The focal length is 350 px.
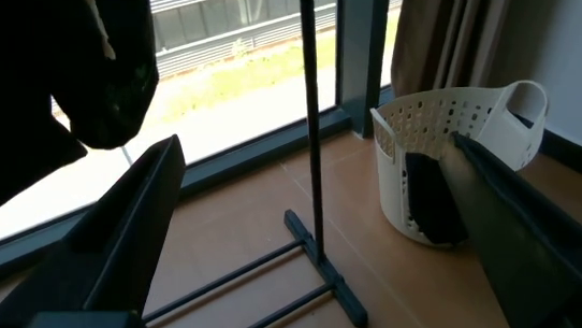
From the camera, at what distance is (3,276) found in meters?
1.006

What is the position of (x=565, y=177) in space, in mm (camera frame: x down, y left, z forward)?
(48, -935, 1184)

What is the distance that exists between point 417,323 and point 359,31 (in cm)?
88.3

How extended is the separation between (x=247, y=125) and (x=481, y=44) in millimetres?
843

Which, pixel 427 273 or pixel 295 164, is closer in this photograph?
pixel 427 273

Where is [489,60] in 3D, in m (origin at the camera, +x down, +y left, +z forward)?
(-0.340, -0.653, 1.145)

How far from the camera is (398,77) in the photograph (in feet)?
4.305

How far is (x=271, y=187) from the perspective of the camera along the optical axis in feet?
4.012

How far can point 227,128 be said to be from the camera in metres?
1.290

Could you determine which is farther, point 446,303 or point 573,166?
point 573,166

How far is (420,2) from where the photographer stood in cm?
111.4

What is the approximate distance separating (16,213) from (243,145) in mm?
763

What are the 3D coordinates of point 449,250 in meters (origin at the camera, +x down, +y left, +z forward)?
(0.247, -0.453, 1.000)

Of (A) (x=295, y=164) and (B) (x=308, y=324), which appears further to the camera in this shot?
(A) (x=295, y=164)

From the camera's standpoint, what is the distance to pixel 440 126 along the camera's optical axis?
111.0 centimetres

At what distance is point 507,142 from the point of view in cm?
98.7

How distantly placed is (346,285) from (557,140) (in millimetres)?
946

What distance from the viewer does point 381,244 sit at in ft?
3.352

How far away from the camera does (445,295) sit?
2.944 ft

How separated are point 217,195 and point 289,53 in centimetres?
57.1

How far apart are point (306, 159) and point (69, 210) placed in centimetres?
82.3
